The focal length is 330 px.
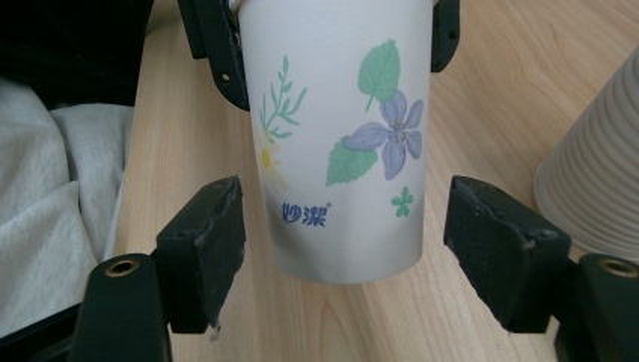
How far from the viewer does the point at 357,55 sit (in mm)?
86

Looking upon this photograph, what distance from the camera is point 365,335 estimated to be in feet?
0.551

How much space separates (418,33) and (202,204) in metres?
0.068

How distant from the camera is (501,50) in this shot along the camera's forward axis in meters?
0.257

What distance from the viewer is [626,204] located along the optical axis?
0.138 metres

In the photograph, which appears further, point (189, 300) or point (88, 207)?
point (88, 207)

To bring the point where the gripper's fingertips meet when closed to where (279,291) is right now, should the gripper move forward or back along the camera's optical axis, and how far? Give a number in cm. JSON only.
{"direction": "forward", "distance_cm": 7.3}

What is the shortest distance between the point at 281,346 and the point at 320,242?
0.329 ft

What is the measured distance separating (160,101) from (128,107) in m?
0.058

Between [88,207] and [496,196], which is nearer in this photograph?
[496,196]

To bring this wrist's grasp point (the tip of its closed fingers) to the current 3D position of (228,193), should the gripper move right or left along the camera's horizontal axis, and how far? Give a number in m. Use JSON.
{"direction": "left", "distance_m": 0.033}

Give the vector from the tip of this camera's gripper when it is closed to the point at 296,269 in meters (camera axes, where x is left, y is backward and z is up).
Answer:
(0.016, 0.006, -0.020)

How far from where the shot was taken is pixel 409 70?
8.8 cm

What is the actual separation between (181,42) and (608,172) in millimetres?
342

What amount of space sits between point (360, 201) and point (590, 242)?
0.148 meters

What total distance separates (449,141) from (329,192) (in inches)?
6.11

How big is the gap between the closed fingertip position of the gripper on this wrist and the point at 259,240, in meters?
0.105

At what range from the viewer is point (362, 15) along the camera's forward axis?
8.4 centimetres

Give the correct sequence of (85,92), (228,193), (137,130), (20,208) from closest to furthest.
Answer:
(228,193) → (20,208) → (137,130) → (85,92)

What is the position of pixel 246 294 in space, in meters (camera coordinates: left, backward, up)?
(0.041, -0.187, -0.065)

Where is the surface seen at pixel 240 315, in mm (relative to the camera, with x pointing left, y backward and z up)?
(43, -182, -75)

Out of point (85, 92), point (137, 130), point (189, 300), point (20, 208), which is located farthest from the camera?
point (85, 92)

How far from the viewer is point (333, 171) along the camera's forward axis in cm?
9.3

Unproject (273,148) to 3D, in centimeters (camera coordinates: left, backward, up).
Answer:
(1.3, -9.8, 1.0)

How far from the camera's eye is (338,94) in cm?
8.8

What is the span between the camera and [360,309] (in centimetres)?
17.5
